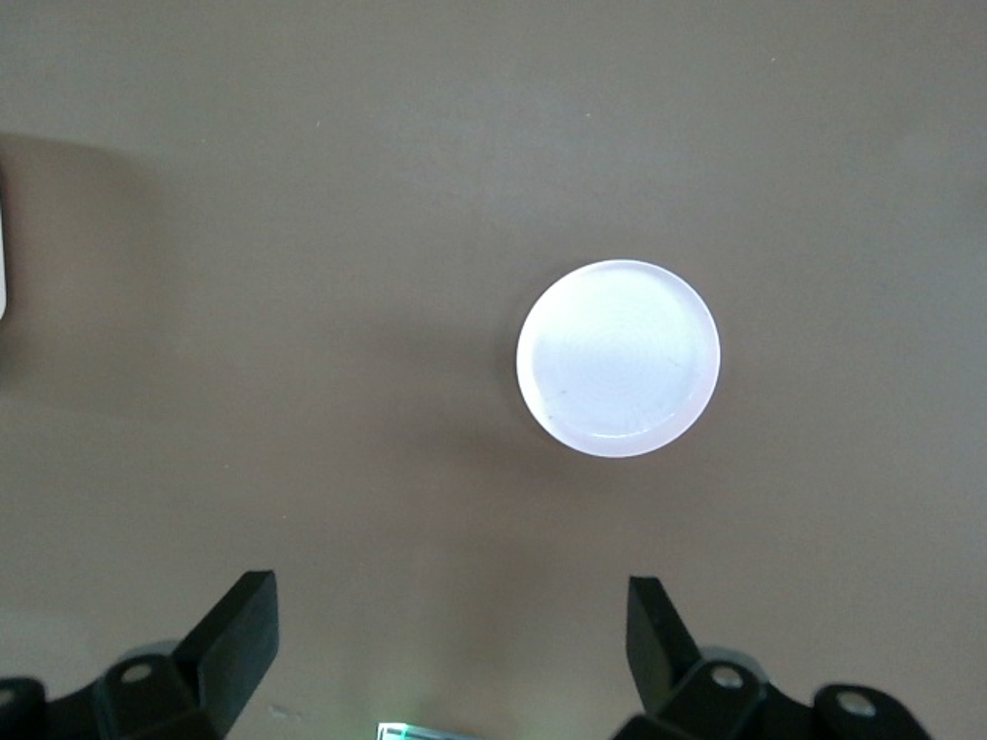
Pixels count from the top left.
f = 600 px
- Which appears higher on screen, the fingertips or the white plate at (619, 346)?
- The white plate at (619, 346) is higher in the image.
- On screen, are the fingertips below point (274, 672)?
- No.
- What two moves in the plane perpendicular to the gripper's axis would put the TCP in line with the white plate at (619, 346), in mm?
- You'd move 128 millimetres to the right and 38 millimetres up.
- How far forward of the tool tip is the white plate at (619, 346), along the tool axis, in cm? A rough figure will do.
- 40 centimetres more.
